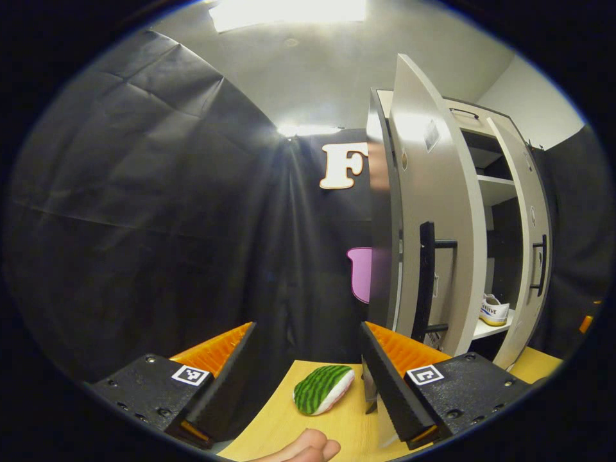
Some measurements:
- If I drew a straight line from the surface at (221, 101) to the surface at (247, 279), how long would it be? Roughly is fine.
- 73 cm.
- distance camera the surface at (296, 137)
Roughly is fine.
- 103 cm.
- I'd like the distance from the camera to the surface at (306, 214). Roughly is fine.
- 97 cm.
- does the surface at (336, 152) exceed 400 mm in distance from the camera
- Yes.
